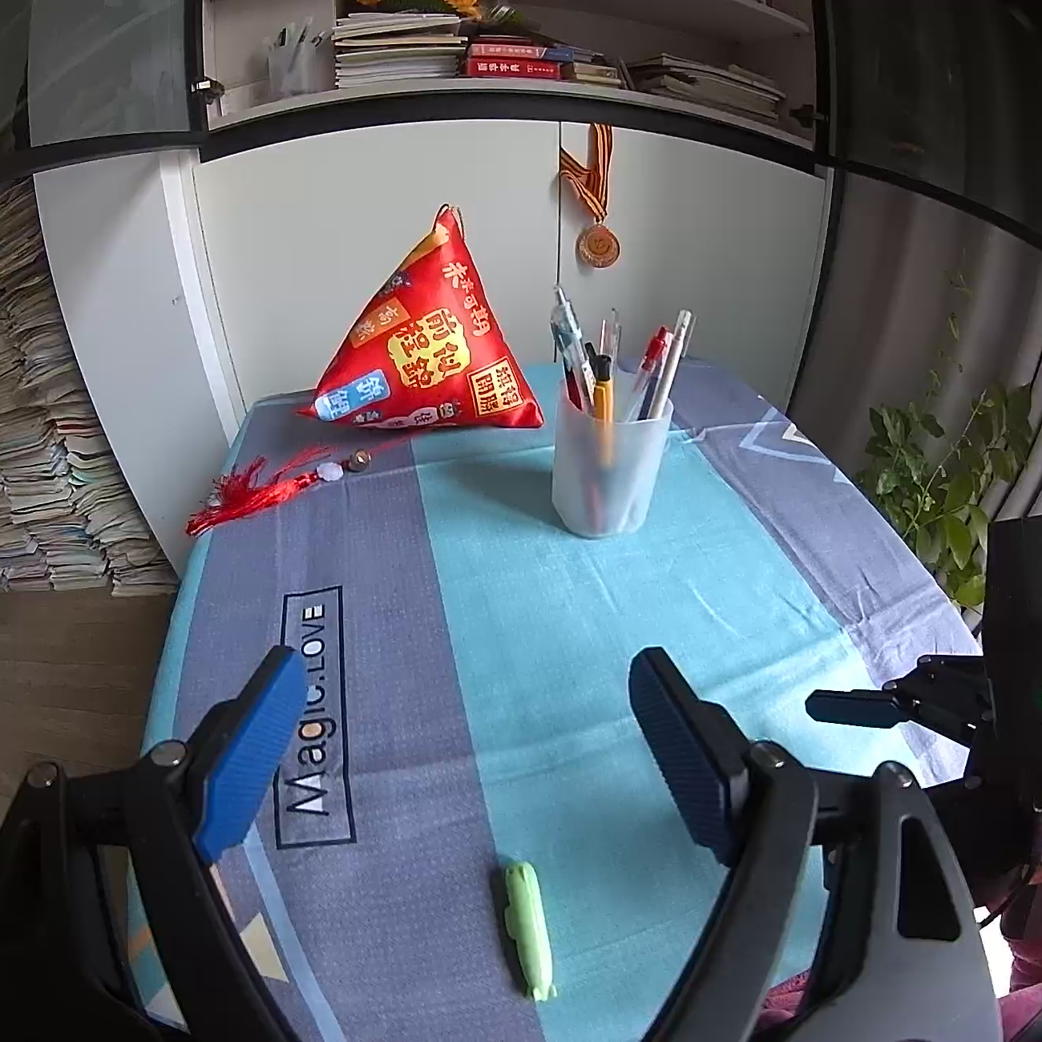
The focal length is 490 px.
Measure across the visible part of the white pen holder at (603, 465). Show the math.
Actual size: about 7.0 cm
Edge pixels: (554, 456), (657, 475)
Apparent size = sqrt((657 - 554)^2 + (475 - 456)^2) = 105 px
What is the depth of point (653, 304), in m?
0.723
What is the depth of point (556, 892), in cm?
16.9
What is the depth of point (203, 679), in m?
0.250
